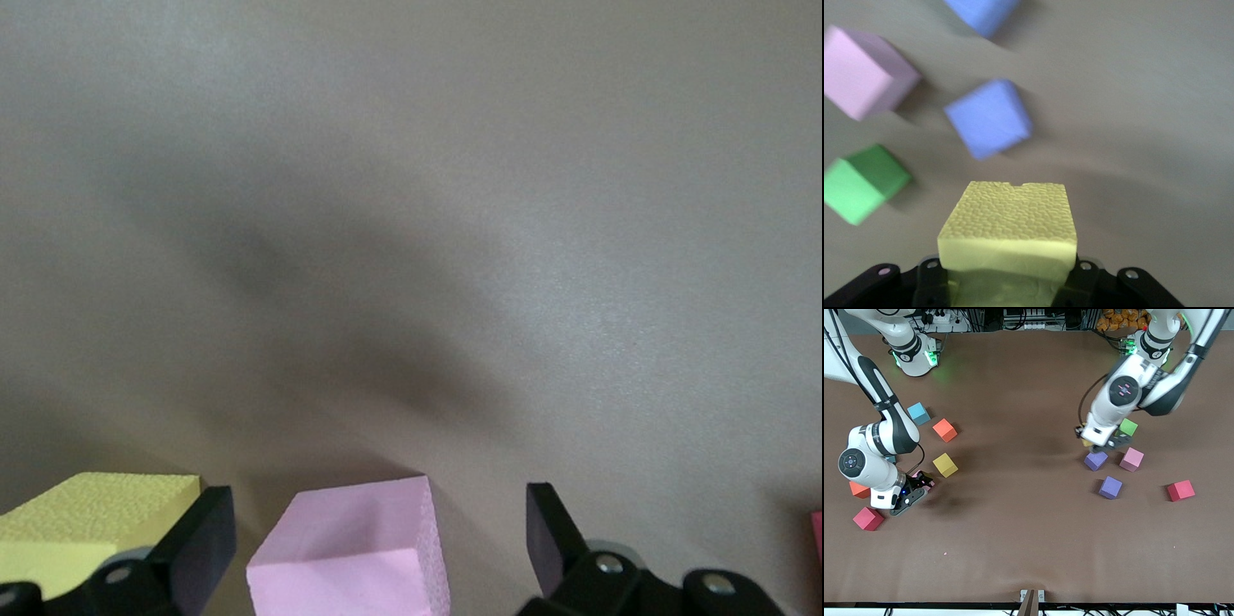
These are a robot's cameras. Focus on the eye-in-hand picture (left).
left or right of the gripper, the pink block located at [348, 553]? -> left
